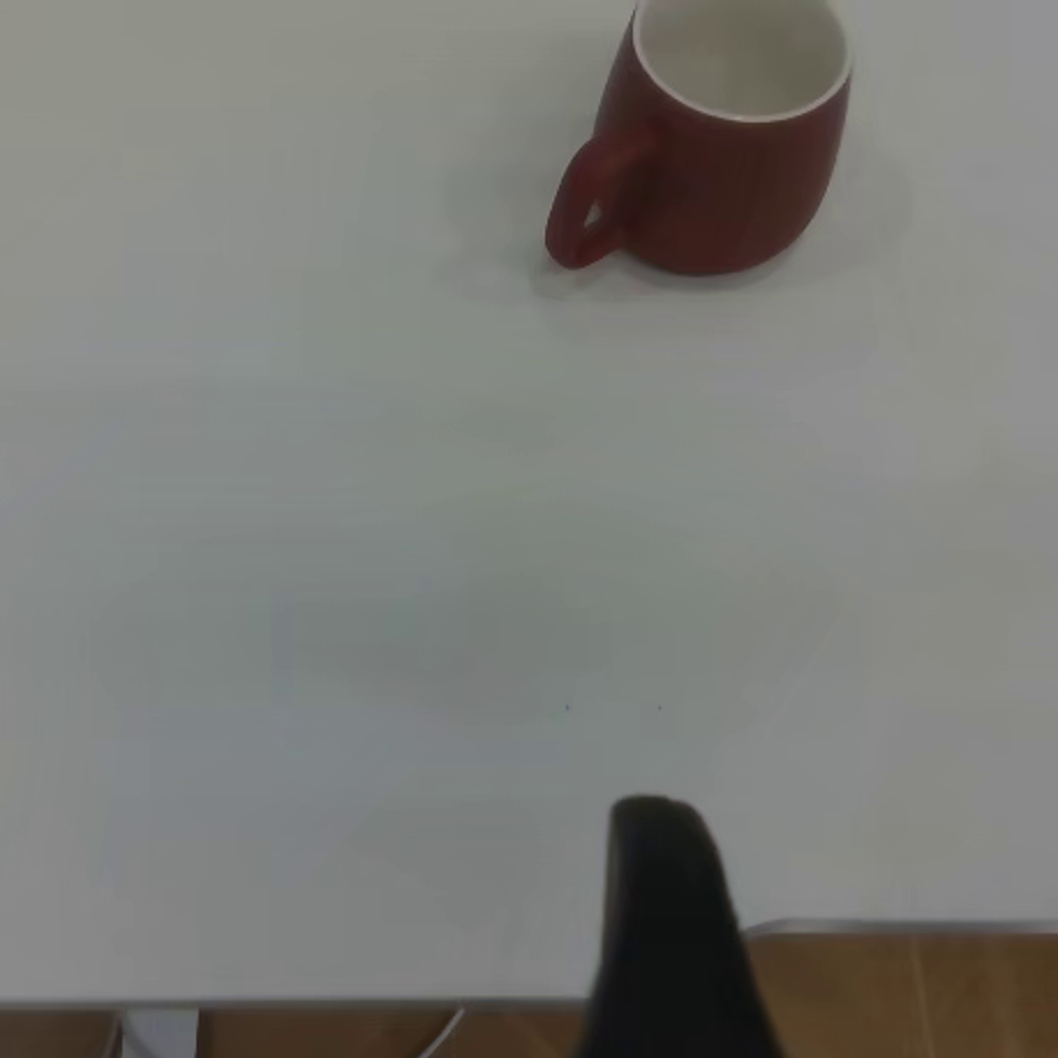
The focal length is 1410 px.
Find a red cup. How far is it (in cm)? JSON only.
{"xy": [703, 167], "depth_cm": 50.5}
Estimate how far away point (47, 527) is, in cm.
51.2
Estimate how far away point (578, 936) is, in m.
0.10
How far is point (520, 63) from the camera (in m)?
0.61
